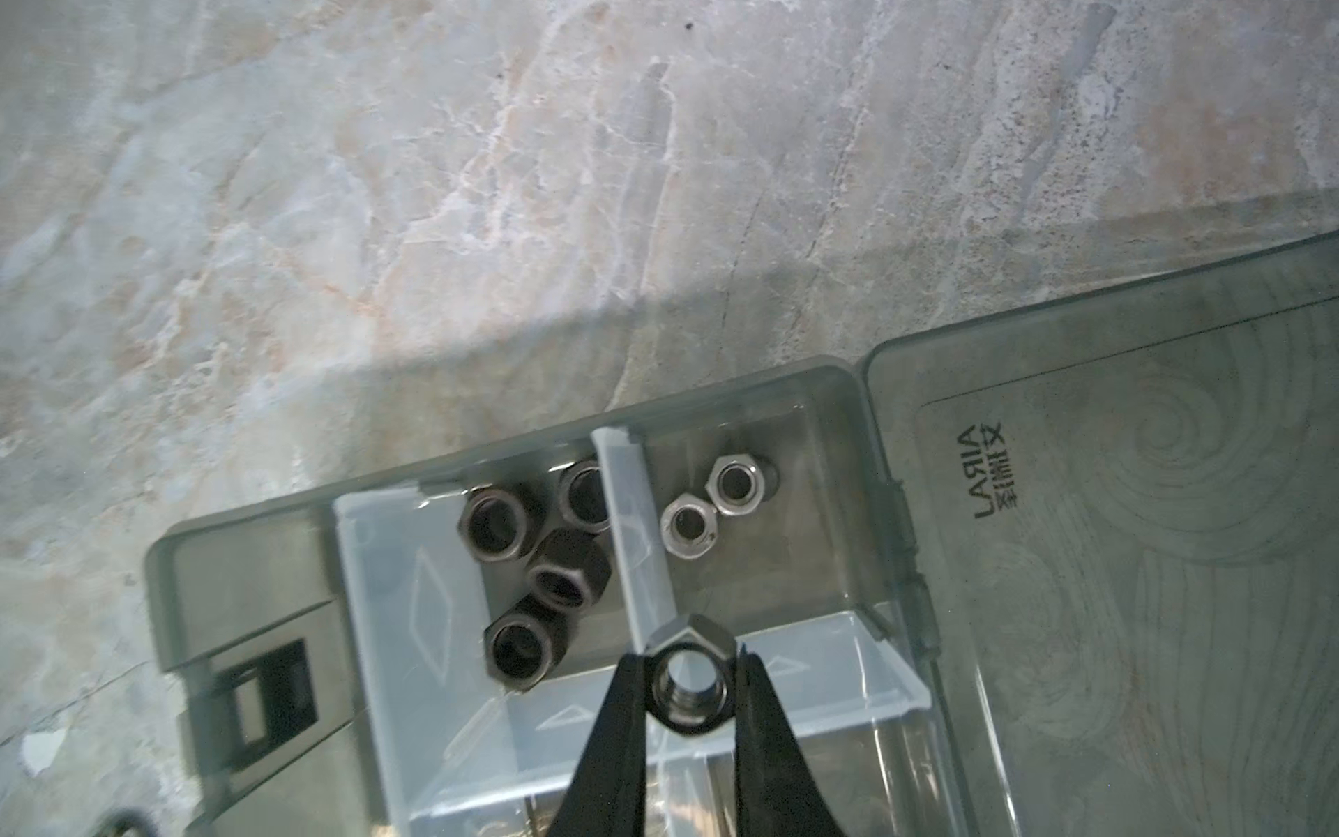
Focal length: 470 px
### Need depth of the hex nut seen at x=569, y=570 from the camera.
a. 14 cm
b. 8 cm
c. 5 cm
a

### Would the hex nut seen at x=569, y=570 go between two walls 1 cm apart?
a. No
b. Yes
a

